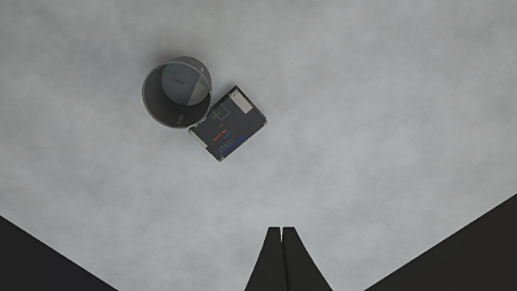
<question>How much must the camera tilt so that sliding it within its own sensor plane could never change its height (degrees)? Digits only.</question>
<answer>24</answer>
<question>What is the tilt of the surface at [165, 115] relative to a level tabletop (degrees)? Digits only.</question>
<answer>87</answer>
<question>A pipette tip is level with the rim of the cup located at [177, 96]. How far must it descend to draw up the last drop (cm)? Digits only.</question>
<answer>5.5</answer>
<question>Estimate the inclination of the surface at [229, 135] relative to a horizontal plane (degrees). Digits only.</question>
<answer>0</answer>
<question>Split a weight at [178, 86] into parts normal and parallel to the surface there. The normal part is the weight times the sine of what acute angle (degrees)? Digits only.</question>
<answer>90</answer>
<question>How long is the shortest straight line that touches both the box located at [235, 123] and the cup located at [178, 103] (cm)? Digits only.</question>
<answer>1.0</answer>
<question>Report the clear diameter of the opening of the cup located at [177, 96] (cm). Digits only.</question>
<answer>5.6</answer>
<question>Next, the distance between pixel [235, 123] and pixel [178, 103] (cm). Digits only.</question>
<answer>6.2</answer>
